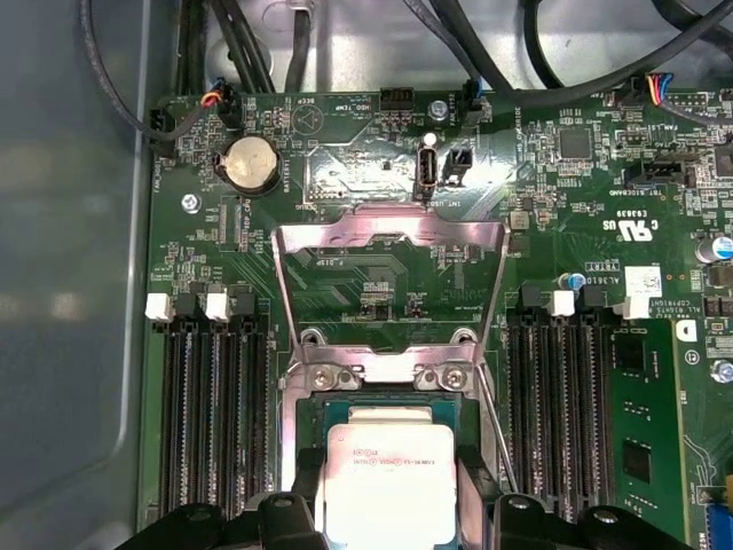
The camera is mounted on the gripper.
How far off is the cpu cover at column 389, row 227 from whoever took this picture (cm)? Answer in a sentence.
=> The depth of the cpu cover at column 389, row 227 is 17.0 centimetres.
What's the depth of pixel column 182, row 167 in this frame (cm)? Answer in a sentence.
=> Pixel column 182, row 167 has a depth from the camera of 17.5 centimetres.
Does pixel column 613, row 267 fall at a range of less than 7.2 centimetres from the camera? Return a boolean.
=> False
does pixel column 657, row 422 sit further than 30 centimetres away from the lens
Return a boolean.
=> False
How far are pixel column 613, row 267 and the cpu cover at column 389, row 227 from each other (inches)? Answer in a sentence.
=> A straight line from pixel column 613, row 267 to the cpu cover at column 389, row 227 would be 3.3 inches long.
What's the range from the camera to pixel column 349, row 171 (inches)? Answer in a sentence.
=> In camera coordinates, pixel column 349, row 171 has a depth of 6.8 inches.
